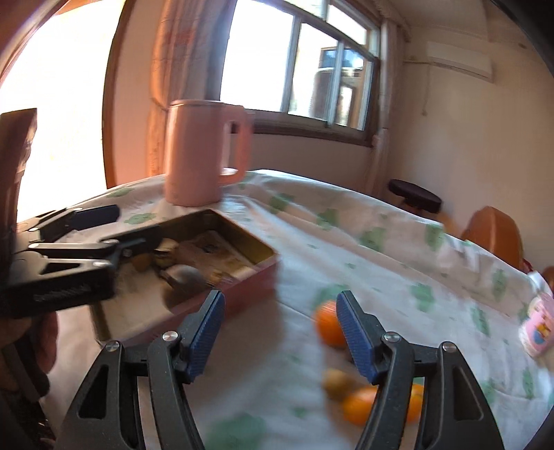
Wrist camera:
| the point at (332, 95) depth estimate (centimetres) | 149.1 |
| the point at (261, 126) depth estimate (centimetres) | 120.5 |
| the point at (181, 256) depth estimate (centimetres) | 26.6 |
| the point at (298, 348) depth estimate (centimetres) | 17.9 |
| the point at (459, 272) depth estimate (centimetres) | 26.7 |
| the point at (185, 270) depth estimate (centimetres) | 18.3 |
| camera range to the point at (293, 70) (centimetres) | 114.2 |
